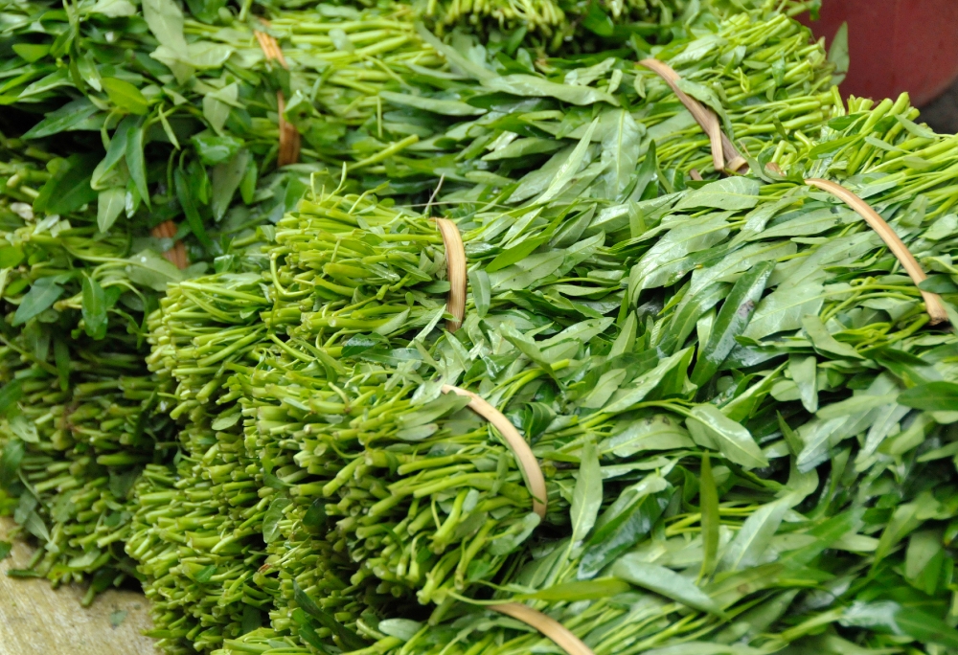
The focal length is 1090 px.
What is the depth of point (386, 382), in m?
0.70
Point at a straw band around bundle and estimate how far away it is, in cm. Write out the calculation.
Position in the image: (891, 244)
Opposite edges: (814, 177), (946, 321)
Apparent size = sqrt((946 - 814)^2 + (321 - 177)^2) = 195 px
True size: about 13.0 cm
Distance from the camera = focal length * true size / apparent size = 1090 * 13.0 / 195 = 72.7 cm
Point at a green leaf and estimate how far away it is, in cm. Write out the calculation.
Position in the image: (547, 89)
Opposite edges: (481, 80), (618, 101)
Apparent size = sqrt((618 - 481)^2 + (101 - 80)^2) = 139 px
True size: about 12.3 cm
Distance from the camera = focal length * true size / apparent size = 1090 * 12.3 / 139 = 96.5 cm
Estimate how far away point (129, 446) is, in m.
1.05
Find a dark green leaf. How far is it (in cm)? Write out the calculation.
Position in the image: (732, 322)
Opposite edges: (695, 383), (764, 262)
Apparent size = sqrt((764 - 695)^2 + (383 - 262)^2) = 139 px
True size: about 9.2 cm
Distance from the camera = focal length * true size / apparent size = 1090 * 9.2 / 139 = 72.1 cm
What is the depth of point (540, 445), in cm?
69.1
